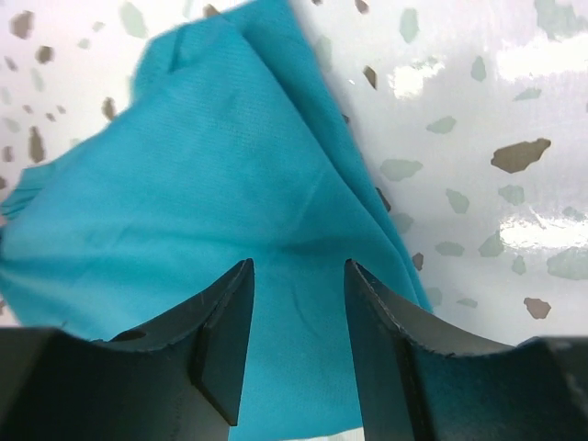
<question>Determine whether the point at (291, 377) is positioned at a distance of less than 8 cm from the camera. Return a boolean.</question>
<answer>false</answer>
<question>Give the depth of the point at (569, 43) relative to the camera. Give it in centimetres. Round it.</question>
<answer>12 cm</answer>
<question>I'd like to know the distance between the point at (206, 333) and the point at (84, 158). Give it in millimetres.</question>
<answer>154 mm</answer>
